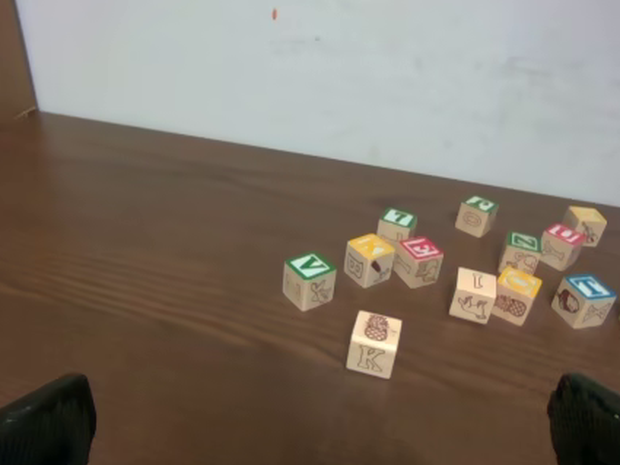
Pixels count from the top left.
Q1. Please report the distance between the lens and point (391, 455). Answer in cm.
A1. 26.8

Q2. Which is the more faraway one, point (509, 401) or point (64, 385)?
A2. point (509, 401)

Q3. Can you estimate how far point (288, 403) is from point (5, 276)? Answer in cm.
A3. 25.0

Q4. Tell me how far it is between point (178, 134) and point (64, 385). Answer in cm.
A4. 60.3

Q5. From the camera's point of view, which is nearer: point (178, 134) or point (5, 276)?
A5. point (5, 276)

